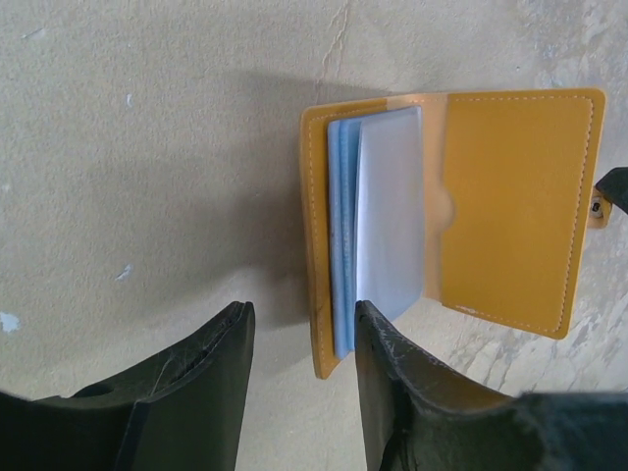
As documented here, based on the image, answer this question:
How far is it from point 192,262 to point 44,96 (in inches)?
2.79

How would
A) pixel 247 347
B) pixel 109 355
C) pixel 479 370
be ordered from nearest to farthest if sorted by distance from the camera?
pixel 247 347
pixel 109 355
pixel 479 370

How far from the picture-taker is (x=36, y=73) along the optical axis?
0.125 metres

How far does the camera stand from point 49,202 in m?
0.134

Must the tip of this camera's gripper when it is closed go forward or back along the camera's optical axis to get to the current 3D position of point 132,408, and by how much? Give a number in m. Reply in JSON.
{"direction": "back", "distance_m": 0.092}

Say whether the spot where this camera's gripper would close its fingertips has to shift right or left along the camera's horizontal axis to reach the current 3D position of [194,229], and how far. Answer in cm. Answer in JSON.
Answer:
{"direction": "left", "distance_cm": 4.1}

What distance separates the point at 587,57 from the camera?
24.8cm

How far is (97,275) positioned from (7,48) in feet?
0.237

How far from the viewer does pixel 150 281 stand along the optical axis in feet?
0.509

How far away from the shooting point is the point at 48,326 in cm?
14.2

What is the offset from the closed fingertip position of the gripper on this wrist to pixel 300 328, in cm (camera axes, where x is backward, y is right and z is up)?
(-4.5, -0.2, -1.6)

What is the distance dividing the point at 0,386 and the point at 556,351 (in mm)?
341

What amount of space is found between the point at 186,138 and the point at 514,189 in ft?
0.429

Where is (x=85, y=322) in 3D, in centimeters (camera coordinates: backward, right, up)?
(-14.8, -7.9, -3.0)

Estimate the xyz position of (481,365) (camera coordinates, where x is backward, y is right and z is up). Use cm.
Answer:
(-27.0, 10.9, -8.5)

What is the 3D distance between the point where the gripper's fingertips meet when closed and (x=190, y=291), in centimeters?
4.7

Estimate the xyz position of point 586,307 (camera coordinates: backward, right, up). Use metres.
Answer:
(-0.321, 0.213, -0.056)

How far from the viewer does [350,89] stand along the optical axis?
0.577ft

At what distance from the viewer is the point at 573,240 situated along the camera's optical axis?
0.533 ft

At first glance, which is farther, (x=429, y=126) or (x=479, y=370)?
(x=479, y=370)

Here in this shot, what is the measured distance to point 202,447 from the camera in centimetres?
8.4

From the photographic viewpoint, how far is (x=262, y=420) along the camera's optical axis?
19.5cm

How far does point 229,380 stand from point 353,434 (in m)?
0.147

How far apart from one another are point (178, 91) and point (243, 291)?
0.080 m

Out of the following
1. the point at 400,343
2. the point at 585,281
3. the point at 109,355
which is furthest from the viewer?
the point at 585,281

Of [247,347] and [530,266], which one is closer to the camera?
[247,347]

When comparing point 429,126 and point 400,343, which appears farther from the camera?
point 429,126
